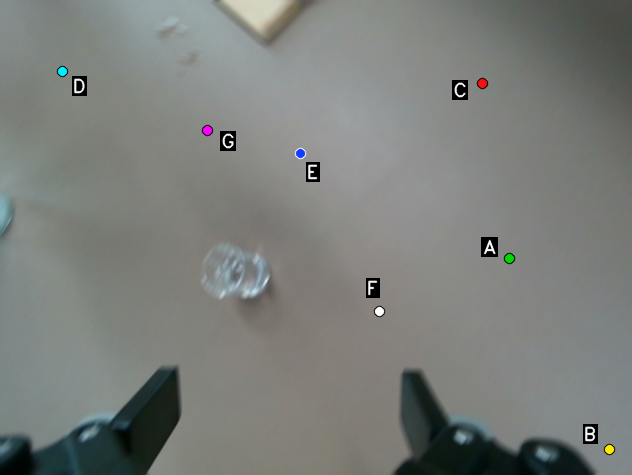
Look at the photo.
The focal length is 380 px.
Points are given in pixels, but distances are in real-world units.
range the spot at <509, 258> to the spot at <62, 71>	26.9 inches
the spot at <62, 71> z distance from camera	23.3 inches
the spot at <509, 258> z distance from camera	13.4 inches
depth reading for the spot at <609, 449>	11.6 inches
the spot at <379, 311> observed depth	14.6 inches
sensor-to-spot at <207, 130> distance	18.8 inches
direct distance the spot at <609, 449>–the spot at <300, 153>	15.0 inches
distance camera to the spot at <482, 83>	14.7 inches
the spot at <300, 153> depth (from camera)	16.8 inches
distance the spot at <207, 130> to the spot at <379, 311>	12.0 inches
